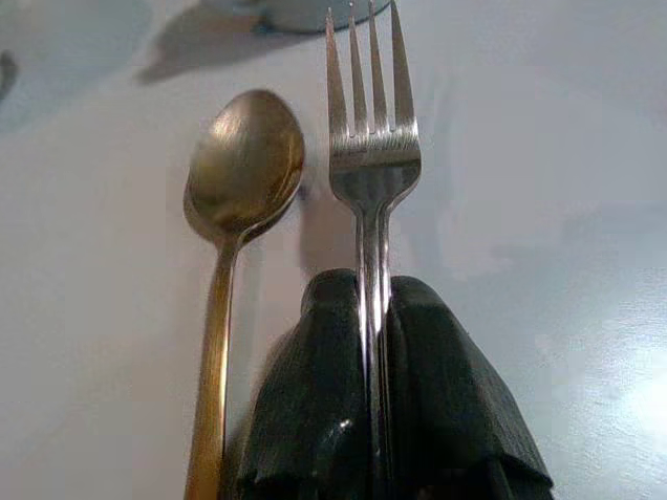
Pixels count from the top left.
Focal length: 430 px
Figure out the depth difference between the gold spoon at pixel [241, 168] and the closer silver fork at pixel [372, 156]
Give it in cm. Leave out the unit. Answer: 2.6
How far off is pixel [407, 108] from whoever took this picture in cm? Leave out the unit. Answer: 12.5
How much distance lies between the gold spoon at pixel [241, 168] and pixel [257, 266], point to point in cm? Leave out the unit. Answer: 3.7
From this vantage point, how far off is pixel [257, 266] in cm? Leave out the unit. Answer: 12.9
